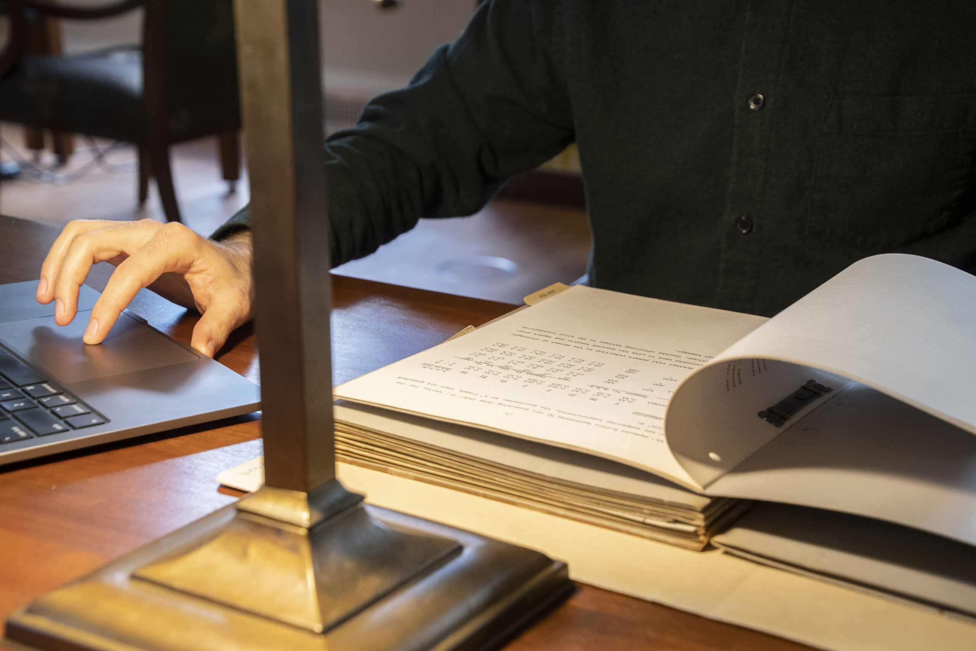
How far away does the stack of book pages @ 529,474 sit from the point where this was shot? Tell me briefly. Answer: Around 66.5 centimeters.
